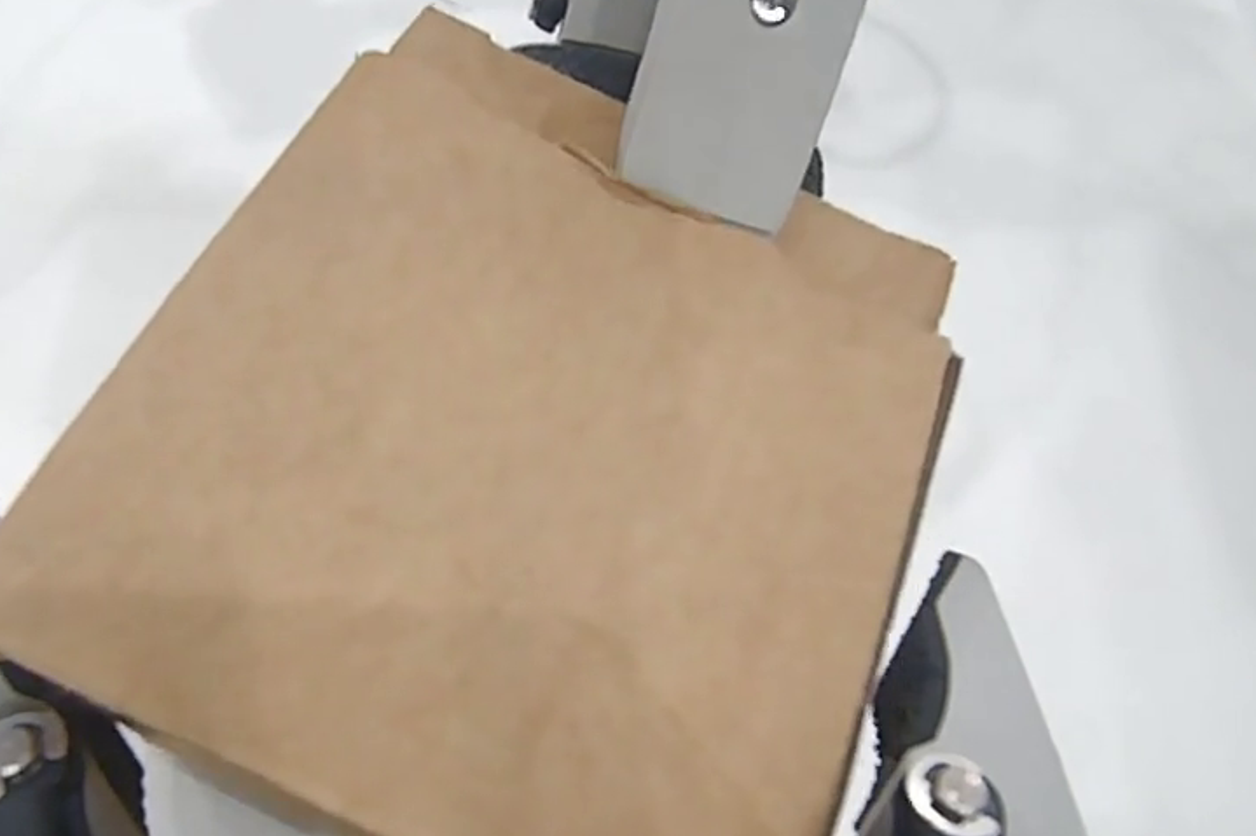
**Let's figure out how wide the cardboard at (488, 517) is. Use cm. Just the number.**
8.6

